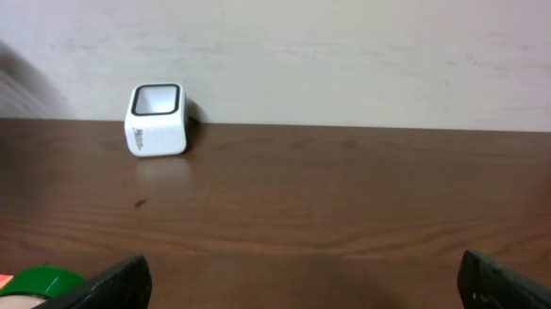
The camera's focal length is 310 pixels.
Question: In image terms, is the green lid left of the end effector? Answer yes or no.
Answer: Yes.

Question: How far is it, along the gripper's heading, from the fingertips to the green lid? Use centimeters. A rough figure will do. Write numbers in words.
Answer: Eight centimetres.

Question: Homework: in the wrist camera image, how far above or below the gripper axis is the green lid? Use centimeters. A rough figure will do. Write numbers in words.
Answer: Down nine centimetres.

